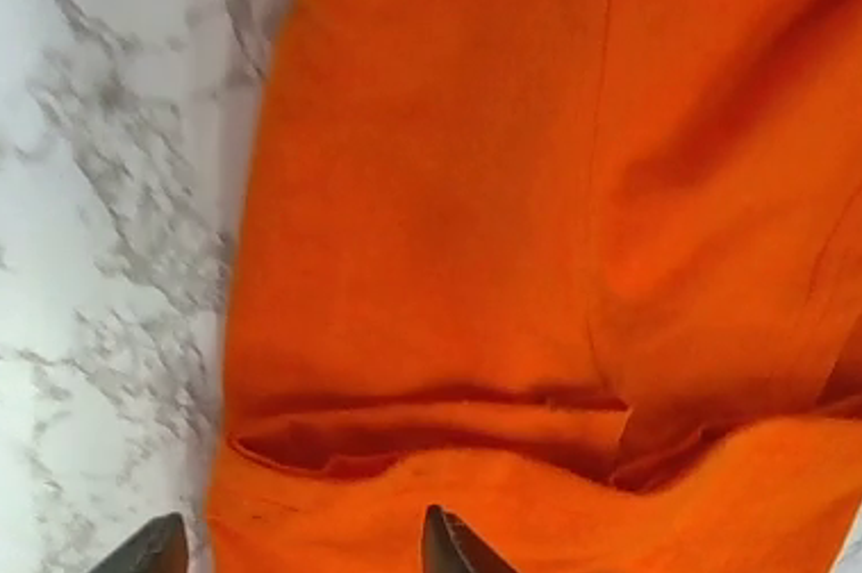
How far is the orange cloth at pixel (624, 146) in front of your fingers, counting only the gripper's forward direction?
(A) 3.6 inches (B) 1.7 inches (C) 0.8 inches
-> A
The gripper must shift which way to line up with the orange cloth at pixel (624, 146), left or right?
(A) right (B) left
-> A
